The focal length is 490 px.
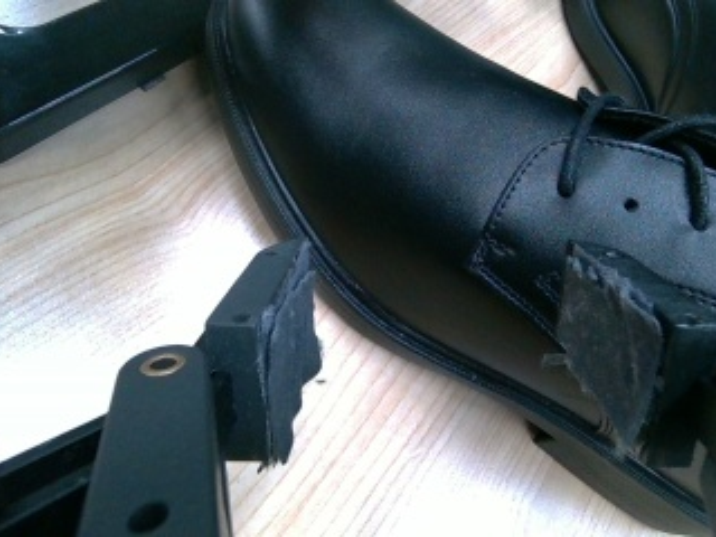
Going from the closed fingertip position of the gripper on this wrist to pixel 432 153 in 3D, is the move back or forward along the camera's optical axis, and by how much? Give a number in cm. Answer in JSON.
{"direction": "forward", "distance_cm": 3.9}

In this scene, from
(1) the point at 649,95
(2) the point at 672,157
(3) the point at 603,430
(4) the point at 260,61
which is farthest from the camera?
(1) the point at 649,95

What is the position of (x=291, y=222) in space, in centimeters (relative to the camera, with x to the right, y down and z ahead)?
(-2.3, -1.6, 17.4)

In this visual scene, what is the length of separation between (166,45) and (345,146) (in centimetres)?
8.6

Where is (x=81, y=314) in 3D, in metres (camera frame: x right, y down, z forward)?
(-0.086, 0.014, 0.156)

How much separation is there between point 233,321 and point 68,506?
30 mm

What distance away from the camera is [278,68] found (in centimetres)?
17.4

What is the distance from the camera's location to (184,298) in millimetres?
168

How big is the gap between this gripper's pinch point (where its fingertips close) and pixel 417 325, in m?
0.061

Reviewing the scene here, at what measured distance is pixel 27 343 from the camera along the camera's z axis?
0.491ft

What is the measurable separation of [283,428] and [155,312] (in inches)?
3.80

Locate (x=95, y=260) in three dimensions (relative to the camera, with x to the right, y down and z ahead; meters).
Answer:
(-0.085, -0.003, 0.163)

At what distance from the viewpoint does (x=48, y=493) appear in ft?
0.207

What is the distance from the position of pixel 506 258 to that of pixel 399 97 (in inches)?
2.53

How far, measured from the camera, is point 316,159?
166 mm

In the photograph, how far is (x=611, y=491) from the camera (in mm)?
176

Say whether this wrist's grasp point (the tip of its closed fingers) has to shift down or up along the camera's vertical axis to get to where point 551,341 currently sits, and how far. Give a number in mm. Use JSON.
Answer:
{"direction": "down", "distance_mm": 18}

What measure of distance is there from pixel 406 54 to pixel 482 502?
0.529ft

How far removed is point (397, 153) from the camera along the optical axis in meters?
0.154

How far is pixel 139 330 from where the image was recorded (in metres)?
0.160

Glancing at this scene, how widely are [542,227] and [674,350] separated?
70 mm

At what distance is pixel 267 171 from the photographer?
0.176 meters

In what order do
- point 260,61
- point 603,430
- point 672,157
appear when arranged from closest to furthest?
1. point 672,157
2. point 603,430
3. point 260,61

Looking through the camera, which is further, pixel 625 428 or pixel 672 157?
pixel 672 157

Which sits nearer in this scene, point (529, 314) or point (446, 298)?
point (529, 314)

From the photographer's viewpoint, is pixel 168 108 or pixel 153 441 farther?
pixel 168 108

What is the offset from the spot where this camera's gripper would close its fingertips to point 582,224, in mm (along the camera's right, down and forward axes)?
(42, -13, 14)
